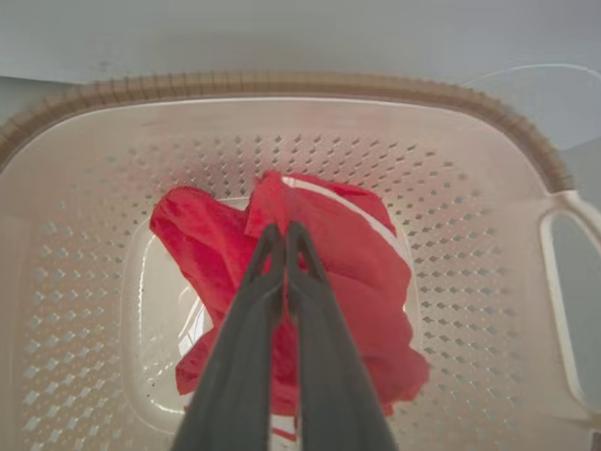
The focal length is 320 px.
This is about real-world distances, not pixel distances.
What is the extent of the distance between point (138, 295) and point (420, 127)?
248 mm

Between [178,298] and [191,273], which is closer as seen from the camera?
[191,273]

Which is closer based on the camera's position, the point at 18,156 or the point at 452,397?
the point at 18,156

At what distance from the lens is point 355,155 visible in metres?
0.22

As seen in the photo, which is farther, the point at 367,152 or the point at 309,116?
the point at 367,152

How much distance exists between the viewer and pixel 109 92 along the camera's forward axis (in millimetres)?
145

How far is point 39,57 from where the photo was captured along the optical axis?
226 mm

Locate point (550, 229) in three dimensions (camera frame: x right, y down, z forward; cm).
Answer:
(13.2, 0.2, 17.0)

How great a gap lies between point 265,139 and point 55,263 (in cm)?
14.7

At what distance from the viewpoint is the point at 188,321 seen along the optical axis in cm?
26.7

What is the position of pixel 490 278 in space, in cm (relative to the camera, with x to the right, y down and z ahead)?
(12.1, 3.4, 20.8)

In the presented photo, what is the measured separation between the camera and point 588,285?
0.33m

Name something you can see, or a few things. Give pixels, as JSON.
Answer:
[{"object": "red clothes", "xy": [347, 260]}]

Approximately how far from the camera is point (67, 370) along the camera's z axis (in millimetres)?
194

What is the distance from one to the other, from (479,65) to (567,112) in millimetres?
101

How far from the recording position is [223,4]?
0.17m

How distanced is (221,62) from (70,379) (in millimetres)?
228

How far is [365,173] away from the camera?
0.24 m
